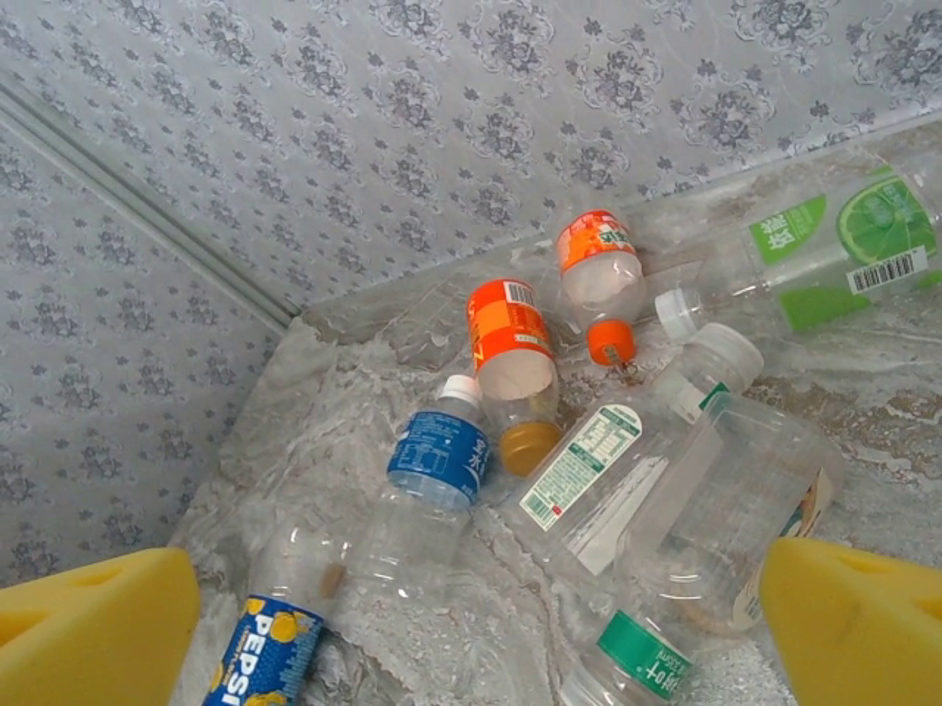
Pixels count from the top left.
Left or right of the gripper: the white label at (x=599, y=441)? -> Right.
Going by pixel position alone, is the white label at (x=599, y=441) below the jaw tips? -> No.
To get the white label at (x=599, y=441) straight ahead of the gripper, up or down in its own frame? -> Down.
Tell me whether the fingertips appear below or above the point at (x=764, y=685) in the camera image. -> Above.
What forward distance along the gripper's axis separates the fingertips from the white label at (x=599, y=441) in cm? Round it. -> 18 centimetres.
